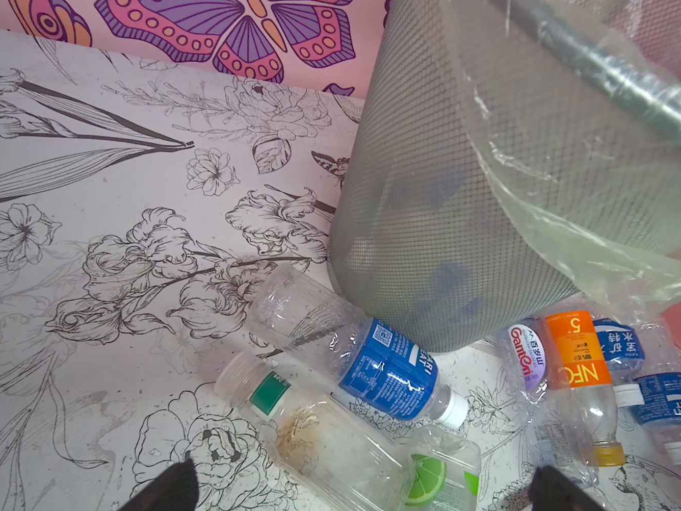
The real width of the blue-labelled bottle located at (345,343) is roughly 0.06m.
Judging from the image, the blue-labelled bottle located at (345,343) is about 0.23m long.
From the viewpoint of this photo, the blue-labelled bottle located at (345,343) is 0.30m away.
